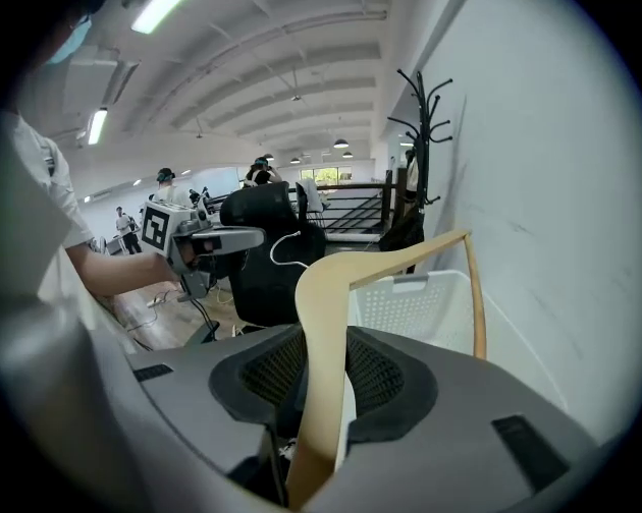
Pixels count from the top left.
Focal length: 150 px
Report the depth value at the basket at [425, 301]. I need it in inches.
11.9 in
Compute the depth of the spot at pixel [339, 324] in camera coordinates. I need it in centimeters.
10.4 cm
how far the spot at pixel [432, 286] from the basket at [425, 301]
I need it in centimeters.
4.1 cm
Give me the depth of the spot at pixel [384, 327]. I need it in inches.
13.1 in
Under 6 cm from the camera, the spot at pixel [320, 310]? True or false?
false
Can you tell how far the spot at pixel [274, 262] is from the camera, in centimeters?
60.6 cm
